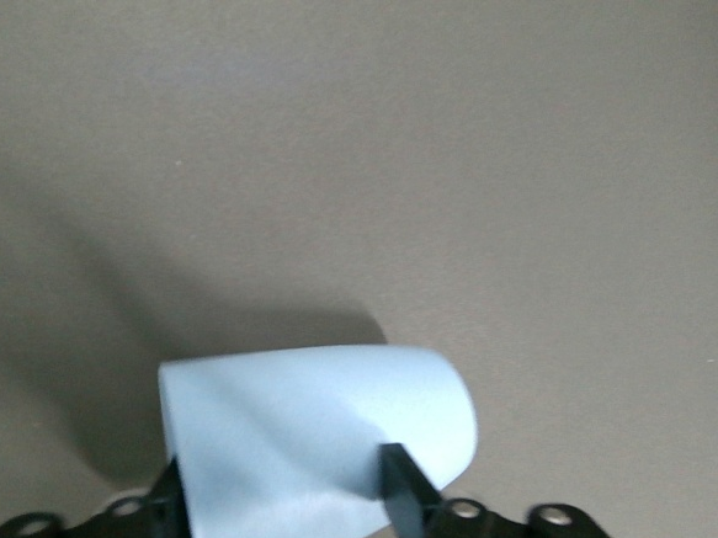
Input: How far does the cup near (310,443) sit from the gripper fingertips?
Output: Roughly 3.5 cm
